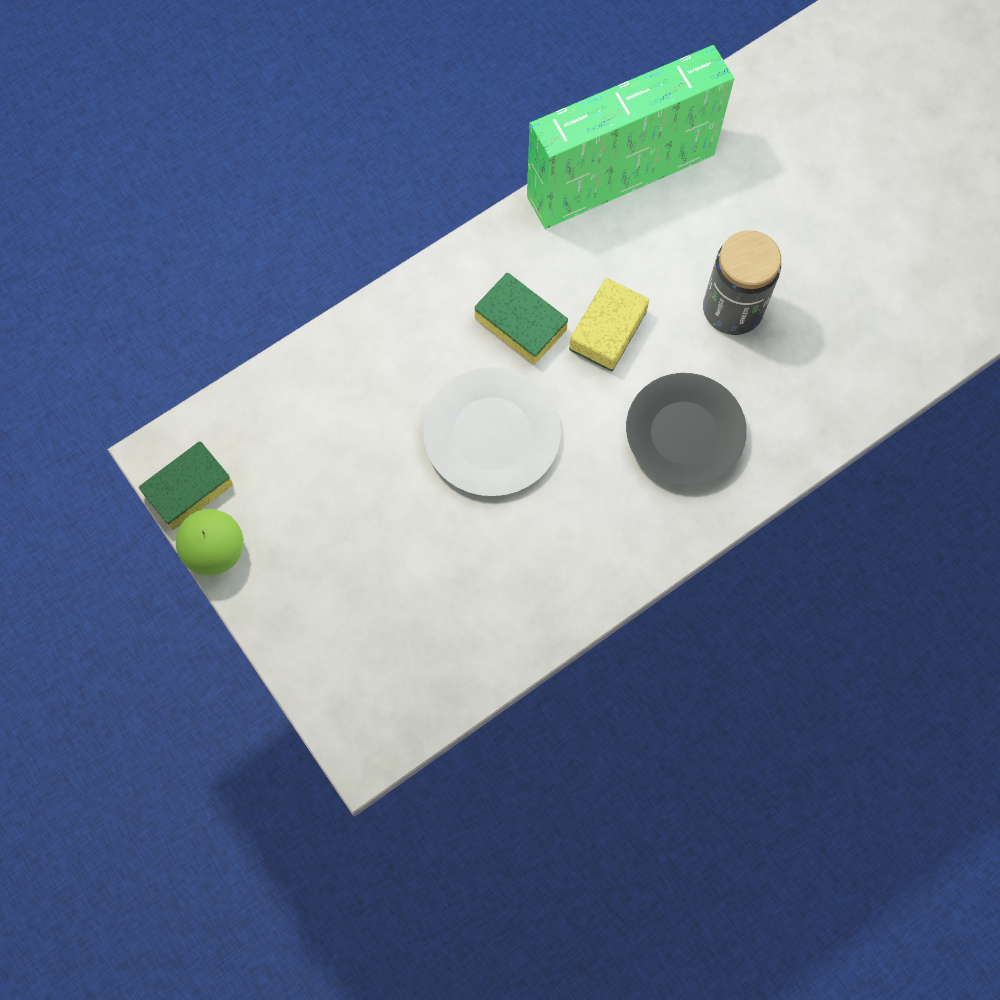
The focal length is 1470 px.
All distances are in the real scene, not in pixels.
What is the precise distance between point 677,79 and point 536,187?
0.753 ft

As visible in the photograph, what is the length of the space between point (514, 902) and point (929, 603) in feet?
3.089

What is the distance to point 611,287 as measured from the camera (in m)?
1.934

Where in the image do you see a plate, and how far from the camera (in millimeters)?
(686, 429), 1909 millimeters

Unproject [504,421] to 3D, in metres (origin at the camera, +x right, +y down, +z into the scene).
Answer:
(0.006, -0.102, 1.912)

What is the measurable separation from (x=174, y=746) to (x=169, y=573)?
324 mm

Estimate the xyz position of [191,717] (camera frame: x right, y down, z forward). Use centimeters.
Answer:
(-55.9, 39.4, 266.1)

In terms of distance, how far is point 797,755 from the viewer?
264.1cm

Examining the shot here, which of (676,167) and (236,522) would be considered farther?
(676,167)

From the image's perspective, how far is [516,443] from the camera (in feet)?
6.241

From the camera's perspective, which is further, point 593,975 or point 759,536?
point 759,536

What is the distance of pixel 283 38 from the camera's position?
10.207 feet

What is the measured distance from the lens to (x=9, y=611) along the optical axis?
2.721m

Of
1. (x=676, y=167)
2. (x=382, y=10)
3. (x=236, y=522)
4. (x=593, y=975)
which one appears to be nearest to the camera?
(x=236, y=522)

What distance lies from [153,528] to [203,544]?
1.030m

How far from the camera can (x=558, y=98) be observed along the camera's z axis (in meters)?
3.067

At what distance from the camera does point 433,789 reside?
8.600 feet

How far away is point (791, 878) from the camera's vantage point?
2.574 meters

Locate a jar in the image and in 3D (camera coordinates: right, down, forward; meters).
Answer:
(742, 282), at (0.300, -0.269, 1.816)
